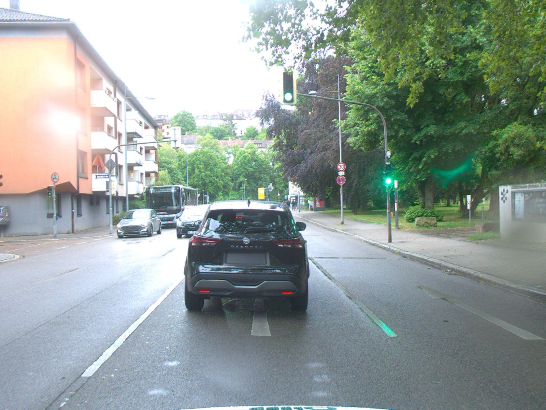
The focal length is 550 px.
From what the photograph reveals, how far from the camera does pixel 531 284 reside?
10381mm

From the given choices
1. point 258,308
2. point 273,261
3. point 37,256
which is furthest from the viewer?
point 37,256

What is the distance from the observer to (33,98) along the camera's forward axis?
3213 cm

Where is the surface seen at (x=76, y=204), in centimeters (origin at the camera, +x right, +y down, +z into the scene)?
(-1257, -3, 3512)

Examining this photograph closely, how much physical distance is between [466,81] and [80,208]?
2539 cm

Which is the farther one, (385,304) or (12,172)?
(12,172)

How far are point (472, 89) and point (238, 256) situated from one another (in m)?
27.8

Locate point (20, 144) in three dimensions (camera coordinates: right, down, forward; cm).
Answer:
(-1483, -336, 3207)

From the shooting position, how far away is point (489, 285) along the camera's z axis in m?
11.3

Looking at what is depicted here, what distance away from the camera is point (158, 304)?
8598 mm

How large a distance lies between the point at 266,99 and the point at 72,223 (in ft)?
108

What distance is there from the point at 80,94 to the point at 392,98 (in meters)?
19.5

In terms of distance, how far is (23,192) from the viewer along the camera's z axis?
105ft

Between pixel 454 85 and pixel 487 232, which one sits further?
pixel 454 85

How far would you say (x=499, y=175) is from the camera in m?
30.3

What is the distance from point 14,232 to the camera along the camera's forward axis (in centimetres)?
3229

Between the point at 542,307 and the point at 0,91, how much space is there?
3173 centimetres

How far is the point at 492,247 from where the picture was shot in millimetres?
17443

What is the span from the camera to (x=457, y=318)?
7.77 m

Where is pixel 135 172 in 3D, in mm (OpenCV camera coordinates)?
(-13449, -3054, 53641)

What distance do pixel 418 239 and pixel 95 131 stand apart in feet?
91.6

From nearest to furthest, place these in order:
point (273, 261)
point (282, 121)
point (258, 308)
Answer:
point (273, 261), point (258, 308), point (282, 121)

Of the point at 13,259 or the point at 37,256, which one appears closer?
the point at 13,259
